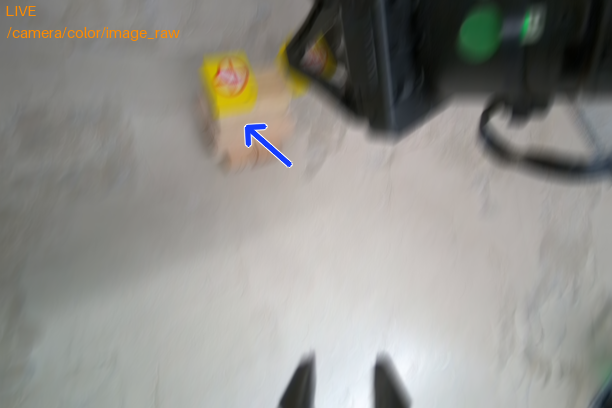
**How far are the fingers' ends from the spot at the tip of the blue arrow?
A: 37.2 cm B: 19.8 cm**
B

